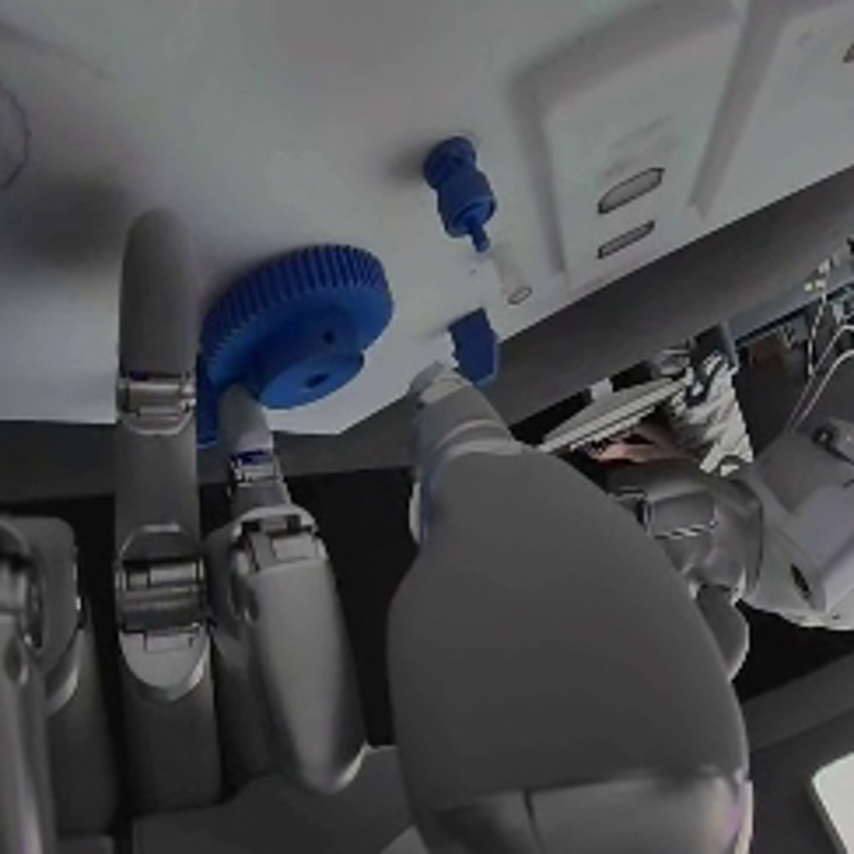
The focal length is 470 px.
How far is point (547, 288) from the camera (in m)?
0.209
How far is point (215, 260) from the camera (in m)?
0.111
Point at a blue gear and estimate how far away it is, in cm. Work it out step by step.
Position in the image: (295, 327)
Edge pixels: (273, 262), (318, 398)
Span in the image = √((318 − 273)² + (398 − 262)²) = 143 px
Physical span ≈ 4.3 cm
Depth = focal length × physical span ÷ span in the image = 470 × 4.3 ÷ 143 = 14.1 cm
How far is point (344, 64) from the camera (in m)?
0.074
